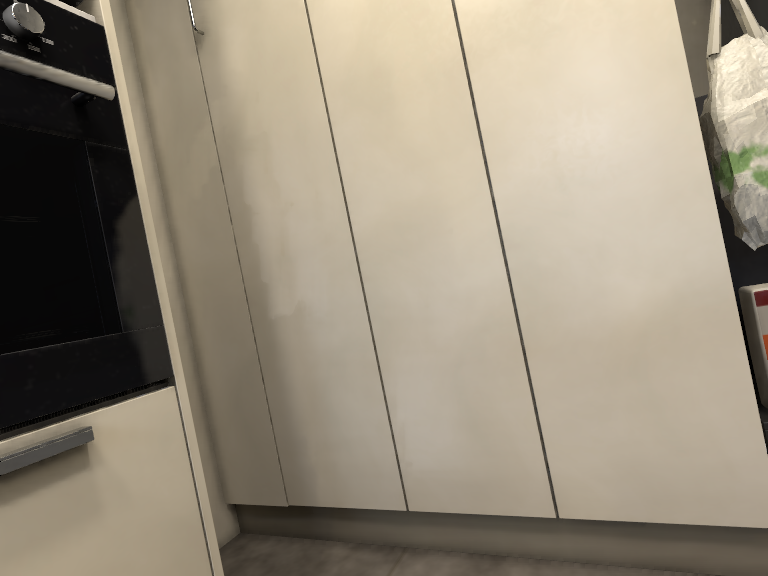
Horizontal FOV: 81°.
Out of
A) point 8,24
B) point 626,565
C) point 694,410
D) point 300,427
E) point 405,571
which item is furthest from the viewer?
point 300,427

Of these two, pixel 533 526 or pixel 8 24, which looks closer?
pixel 8 24

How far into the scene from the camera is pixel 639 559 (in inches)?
38.42

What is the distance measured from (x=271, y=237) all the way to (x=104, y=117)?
0.611 metres

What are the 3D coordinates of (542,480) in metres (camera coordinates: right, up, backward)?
(0.357, -0.434, -1.014)

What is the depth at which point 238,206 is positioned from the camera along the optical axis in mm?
1339

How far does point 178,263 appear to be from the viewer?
1473 mm

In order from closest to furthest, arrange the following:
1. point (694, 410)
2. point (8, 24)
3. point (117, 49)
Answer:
point (8, 24)
point (117, 49)
point (694, 410)

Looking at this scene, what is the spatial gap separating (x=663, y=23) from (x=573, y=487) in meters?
0.951

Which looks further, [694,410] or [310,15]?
[310,15]

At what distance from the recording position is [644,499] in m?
0.926

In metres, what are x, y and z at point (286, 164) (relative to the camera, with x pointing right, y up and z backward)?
(-0.271, 0.343, -1.249)

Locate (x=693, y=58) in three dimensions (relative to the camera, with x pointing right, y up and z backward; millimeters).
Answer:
(941, 698, -1368)

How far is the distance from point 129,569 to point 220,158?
107.7cm

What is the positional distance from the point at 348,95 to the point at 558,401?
0.892 meters

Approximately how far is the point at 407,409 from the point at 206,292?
0.745 metres

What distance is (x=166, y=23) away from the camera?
1406mm

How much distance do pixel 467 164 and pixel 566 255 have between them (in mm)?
299

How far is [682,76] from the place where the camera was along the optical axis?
2.749 feet

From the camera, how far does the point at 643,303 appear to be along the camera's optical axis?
897mm

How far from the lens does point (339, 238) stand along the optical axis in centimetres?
119.4

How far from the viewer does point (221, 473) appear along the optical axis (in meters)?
1.468

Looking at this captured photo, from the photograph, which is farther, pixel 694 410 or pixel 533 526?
pixel 533 526
